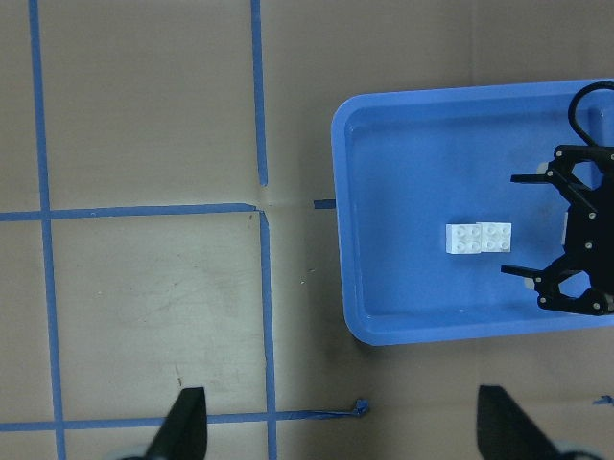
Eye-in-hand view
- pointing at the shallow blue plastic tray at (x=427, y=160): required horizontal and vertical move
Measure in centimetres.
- 11.7 cm to the right, 9.8 cm up.
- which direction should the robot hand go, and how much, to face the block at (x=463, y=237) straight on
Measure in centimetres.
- 15.3 cm to the right, 1.5 cm up.
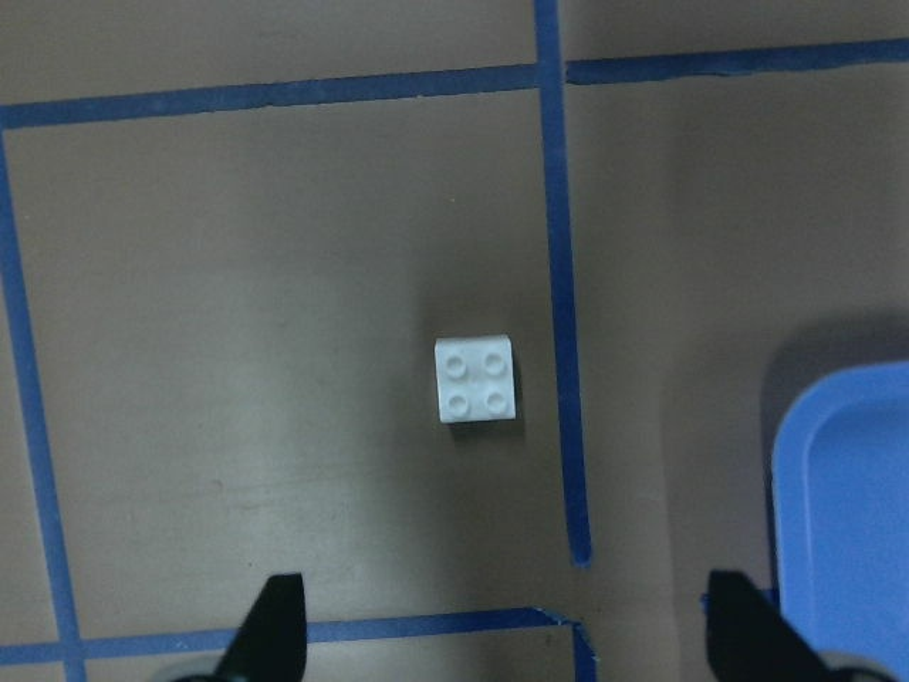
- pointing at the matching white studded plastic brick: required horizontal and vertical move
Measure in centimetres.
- 0.6 cm to the left, 3.4 cm up.
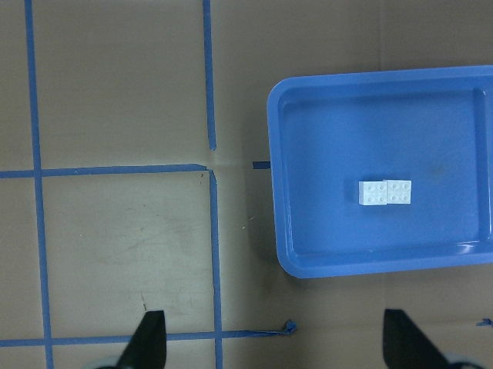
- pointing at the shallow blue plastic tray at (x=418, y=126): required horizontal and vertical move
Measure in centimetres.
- 22.4 cm to the right, 10.2 cm up.
